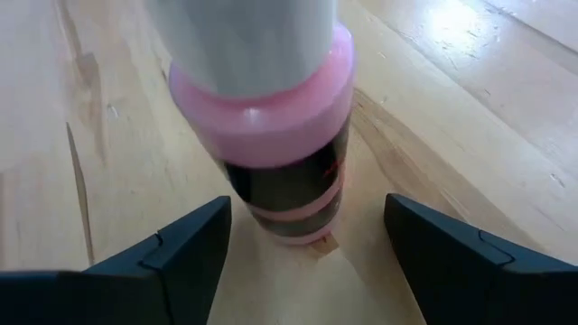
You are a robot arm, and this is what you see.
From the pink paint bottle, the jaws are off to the right as seen in the photo.
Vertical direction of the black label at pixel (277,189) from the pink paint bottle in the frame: down
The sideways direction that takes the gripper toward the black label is left.
